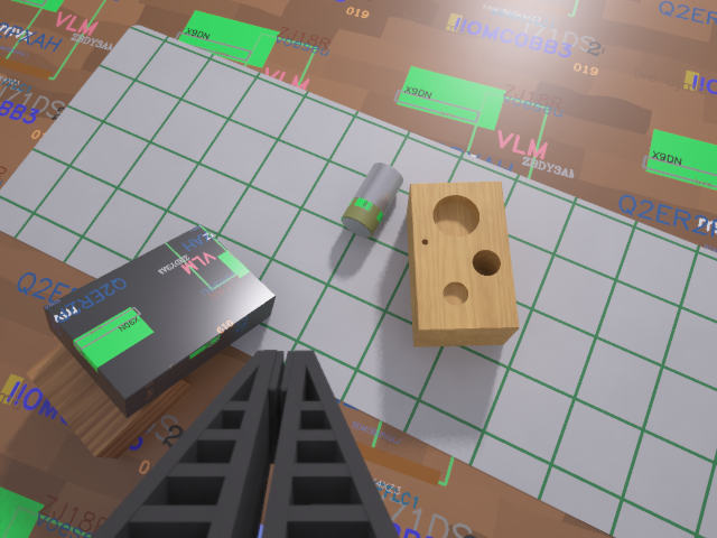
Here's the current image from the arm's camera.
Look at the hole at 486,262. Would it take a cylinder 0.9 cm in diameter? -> Yes
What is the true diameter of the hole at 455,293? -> 1.6 cm
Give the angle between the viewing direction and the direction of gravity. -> 21 degrees
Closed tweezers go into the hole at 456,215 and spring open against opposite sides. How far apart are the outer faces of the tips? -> 3.1 cm
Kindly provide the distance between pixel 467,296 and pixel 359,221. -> 9.3 cm
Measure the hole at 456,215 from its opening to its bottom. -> 1.1 cm
